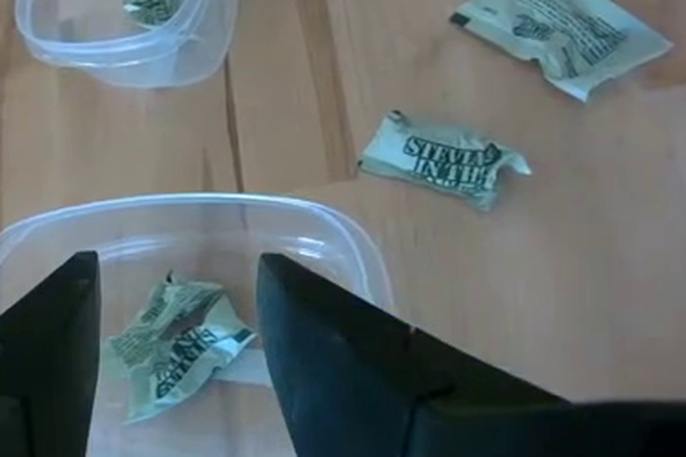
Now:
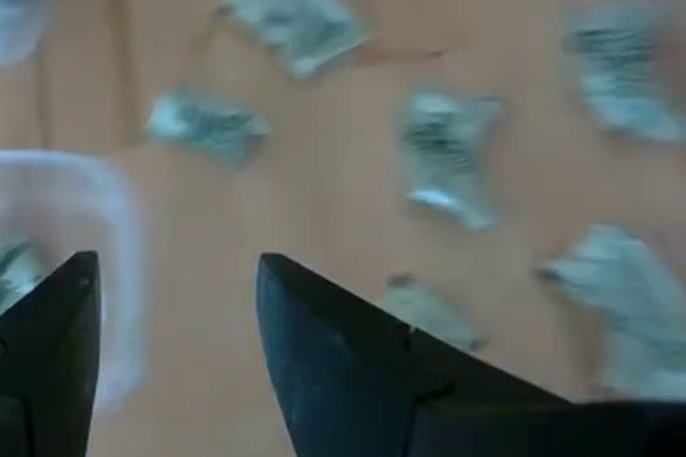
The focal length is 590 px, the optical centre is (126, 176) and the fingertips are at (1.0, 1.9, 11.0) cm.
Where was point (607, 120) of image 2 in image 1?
out of view
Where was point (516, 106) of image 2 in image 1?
out of view
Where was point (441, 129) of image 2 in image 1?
out of view
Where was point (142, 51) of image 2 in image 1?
[351, 70]
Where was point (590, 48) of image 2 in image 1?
out of view
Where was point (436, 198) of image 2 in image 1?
out of view
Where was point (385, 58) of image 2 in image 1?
out of view
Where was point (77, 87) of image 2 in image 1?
[272, 113]
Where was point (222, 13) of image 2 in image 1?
[455, 24]
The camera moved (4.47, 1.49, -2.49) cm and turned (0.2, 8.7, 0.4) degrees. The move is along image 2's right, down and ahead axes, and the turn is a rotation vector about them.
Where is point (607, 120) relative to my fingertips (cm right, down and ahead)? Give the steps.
In image 1: out of view, so can't triangulate
Estimated depth ≈ 19.5 cm
Right of the camera ≈ 16.1 cm
Down from the camera ≈ -1.9 cm
Offset = (right, down, depth) - fingertips = (16.1, -1.9, 19.5) - (1.0, 1.9, 11.0) = (15.1, -3.8, 8.5) cm
Between the fingers? no
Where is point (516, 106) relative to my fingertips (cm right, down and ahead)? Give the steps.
In image 1: out of view, so can't triangulate
Estimated depth ≈ 20.8 cm
Right of the camera ≈ 13.9 cm
Down from the camera ≈ -2.5 cm
Offset = (right, down, depth) - fingertips = (13.9, -2.5, 20.8) - (1.0, 1.9, 11.0) = (12.9, -4.4, 9.8) cm
Between the fingers? no
